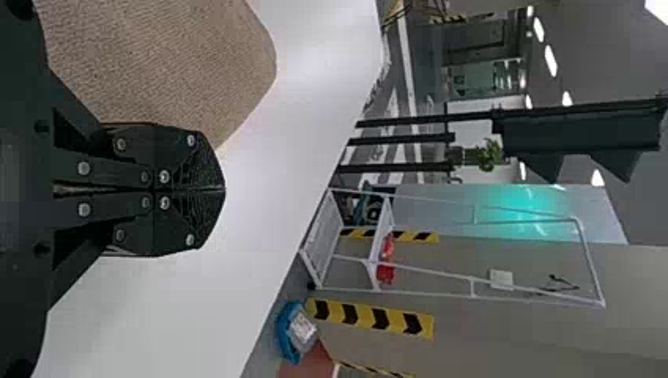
Of the point at x=122, y=260 and the point at x=501, y=197, the one with the larger depth is the point at x=501, y=197.
Of the point at x=386, y=359 and the point at x=651, y=49, the one with the larger depth is the point at x=651, y=49.
Of the point at x=408, y=333 and the point at x=326, y=163, the one with the larger depth is the point at x=408, y=333.
The point at x=542, y=344 sits 1.70 meters from the camera.
Measured in 3D, the distance from the point at x=408, y=333 to the point at x=542, y=344 is 0.67 meters.
distance from the point at x=386, y=359 to the point at x=326, y=163 is roughly 2.22 meters
